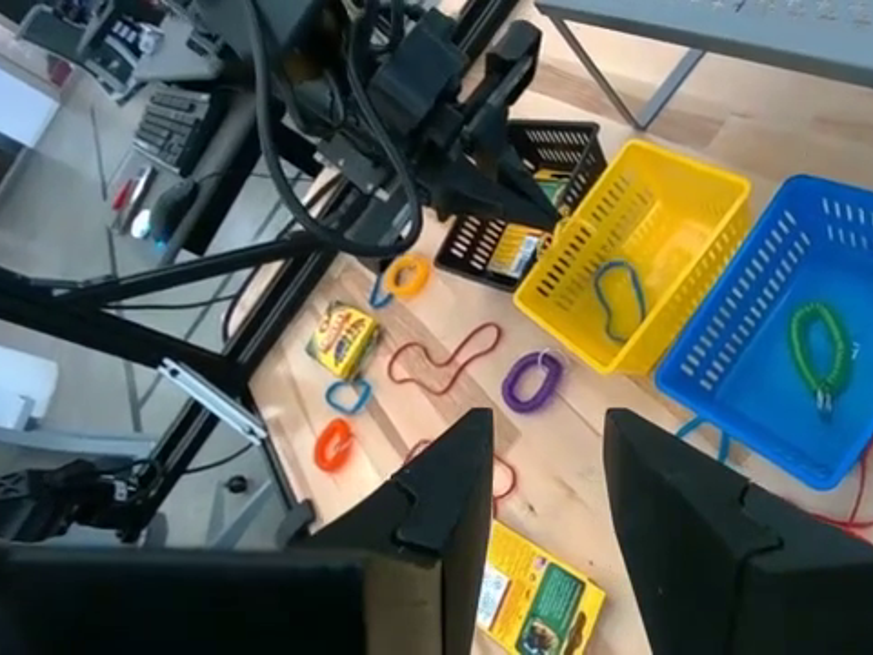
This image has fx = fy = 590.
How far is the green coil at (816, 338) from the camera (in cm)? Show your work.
Real size ≈ 5.9 cm
Opposite edges: (805, 303), (836, 395)
Size in pixels = √((836 - 805)² + (395 - 303)²) = 97 px
Distance from the camera = focal length · real size / size in pixels = 590 · 5.9 / 97 = 35.9 cm
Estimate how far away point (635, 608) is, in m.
0.369
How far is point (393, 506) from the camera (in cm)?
6.7
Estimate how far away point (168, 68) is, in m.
1.132
